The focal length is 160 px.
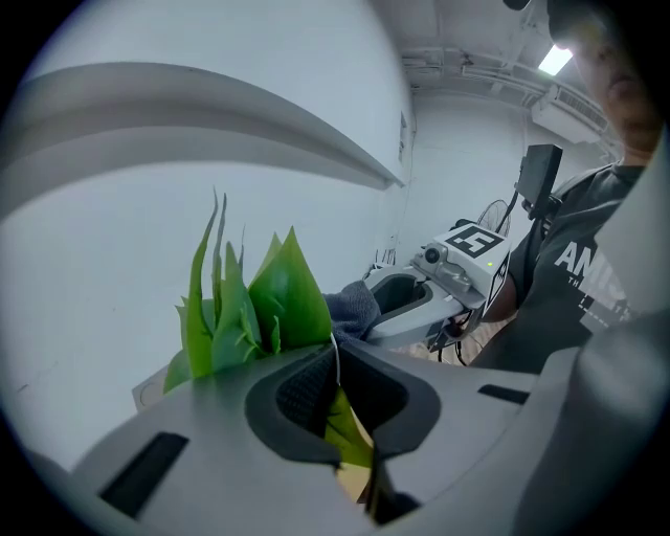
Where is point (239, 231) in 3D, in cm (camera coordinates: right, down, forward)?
(-31.3, -11.8, 46.1)

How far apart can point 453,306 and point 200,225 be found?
1.802 feet

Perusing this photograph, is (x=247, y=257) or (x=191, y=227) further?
(x=247, y=257)

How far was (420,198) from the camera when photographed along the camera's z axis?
207.6cm

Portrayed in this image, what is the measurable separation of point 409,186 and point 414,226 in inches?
24.26

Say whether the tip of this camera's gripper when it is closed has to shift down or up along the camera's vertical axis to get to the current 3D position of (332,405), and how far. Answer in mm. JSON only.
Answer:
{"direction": "down", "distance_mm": 49}

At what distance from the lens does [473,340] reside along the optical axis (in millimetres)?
1336

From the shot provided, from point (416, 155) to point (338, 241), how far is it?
6.762 feet

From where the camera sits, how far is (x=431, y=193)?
76.92 inches

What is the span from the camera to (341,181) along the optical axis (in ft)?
2.97

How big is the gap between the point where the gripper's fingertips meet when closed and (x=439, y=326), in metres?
0.09

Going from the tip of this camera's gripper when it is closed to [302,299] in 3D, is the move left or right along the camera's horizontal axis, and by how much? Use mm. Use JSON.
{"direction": "left", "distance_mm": 30}

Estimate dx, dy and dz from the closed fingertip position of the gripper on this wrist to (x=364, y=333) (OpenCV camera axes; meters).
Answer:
(0.015, -0.001, 0.009)

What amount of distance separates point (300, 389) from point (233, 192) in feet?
1.73

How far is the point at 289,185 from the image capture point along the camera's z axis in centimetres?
58.1

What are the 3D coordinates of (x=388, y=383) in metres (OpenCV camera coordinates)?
(0.024, 0.053, 0.060)

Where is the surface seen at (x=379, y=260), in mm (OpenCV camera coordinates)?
(589, -103, 2060)

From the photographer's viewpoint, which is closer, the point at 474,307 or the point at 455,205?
the point at 474,307

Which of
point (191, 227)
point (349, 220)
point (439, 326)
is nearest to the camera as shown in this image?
point (439, 326)

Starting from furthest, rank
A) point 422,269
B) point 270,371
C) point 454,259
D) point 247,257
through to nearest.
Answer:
point 247,257, point 422,269, point 454,259, point 270,371

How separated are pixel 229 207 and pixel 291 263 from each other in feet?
1.49

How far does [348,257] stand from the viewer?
4.252ft

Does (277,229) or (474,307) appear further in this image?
(277,229)

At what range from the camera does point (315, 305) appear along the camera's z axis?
102 mm

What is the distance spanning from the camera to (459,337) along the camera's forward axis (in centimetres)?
14.1

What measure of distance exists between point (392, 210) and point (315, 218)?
5.410ft

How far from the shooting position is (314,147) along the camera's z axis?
0.61m
